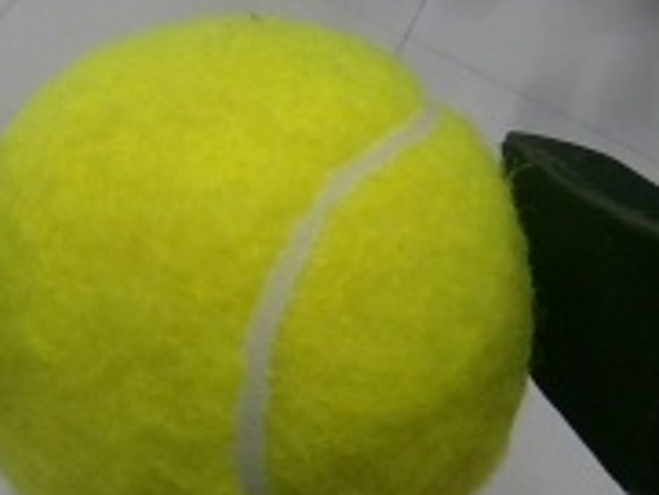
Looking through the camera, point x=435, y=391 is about 6.7 cm away.
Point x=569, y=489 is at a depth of 17.2 cm.
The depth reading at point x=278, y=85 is 6.8 cm.
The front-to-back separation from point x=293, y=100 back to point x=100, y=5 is 13.0 cm.
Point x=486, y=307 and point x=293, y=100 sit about 2.4 cm from each other.
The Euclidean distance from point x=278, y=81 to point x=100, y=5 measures 14.8 cm.
